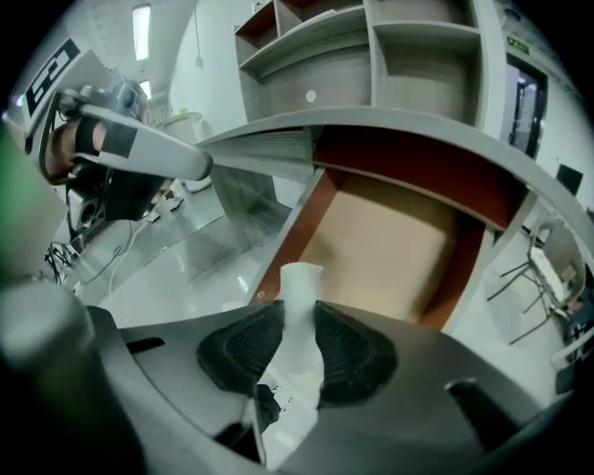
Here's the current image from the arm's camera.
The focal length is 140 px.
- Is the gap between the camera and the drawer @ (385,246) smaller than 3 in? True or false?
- false
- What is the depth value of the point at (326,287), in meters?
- 0.180 m
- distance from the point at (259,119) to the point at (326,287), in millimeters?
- 839 mm
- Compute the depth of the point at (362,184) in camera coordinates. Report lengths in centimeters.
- 18.5 cm
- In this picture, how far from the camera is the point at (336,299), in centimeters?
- 17.0 cm
